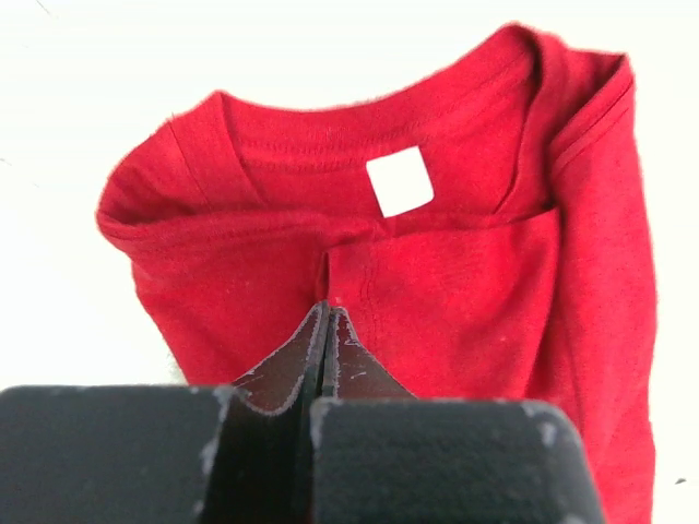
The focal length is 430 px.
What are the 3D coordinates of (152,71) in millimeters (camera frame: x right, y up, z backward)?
(-76, 75, -164)

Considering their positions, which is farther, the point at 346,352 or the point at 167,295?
the point at 167,295

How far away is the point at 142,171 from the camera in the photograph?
162 millimetres

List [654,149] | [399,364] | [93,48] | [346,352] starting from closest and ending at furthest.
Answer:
[346,352] < [93,48] < [399,364] < [654,149]

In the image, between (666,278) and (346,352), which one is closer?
(346,352)

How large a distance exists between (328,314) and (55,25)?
14.5cm

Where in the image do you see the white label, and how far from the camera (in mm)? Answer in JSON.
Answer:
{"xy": [400, 181], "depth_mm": 200}

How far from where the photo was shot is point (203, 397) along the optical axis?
3.4 cm

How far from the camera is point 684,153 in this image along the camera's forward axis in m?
0.254

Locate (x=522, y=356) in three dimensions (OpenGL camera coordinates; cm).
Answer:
(8.5, -4.4, -20.7)

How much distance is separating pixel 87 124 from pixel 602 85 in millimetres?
233

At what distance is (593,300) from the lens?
204 millimetres

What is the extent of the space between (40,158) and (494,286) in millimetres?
199

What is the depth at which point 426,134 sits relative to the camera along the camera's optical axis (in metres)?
0.201

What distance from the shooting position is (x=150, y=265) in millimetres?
155

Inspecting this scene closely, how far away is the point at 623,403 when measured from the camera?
0.731ft

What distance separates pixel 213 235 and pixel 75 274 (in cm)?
5.8

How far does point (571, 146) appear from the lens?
19.8 centimetres
